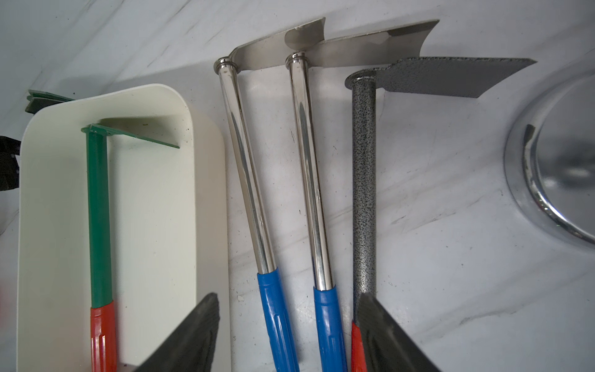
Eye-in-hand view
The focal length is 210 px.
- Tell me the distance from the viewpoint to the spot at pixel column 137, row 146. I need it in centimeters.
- Around 31 centimeters.
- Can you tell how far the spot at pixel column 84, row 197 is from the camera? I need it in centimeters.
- Somewhere near 32 centimeters.
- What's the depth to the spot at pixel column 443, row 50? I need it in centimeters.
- Depth: 22 centimeters.
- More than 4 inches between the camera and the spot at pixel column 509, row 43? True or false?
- True.
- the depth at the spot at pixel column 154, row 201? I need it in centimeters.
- It's roughly 30 centimeters from the lens.
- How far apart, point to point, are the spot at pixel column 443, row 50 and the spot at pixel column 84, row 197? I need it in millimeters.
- roughly 507 millimeters
